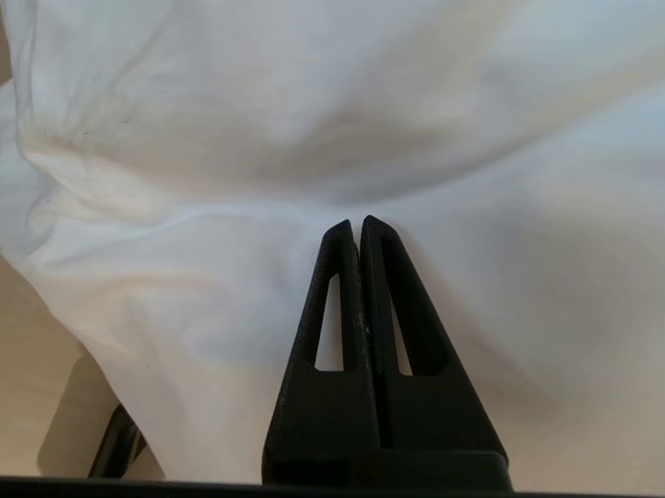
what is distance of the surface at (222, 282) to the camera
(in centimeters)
Approximately 14.3 centimeters.

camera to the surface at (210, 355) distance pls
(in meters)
Somewhere near 0.147 meters.

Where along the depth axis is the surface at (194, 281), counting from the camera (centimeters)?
Looks like 14.6 centimeters.

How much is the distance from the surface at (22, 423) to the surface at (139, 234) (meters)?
Just about 0.782 meters.

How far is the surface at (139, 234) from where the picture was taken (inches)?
Looks like 5.8 inches.

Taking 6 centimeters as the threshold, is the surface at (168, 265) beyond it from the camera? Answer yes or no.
yes

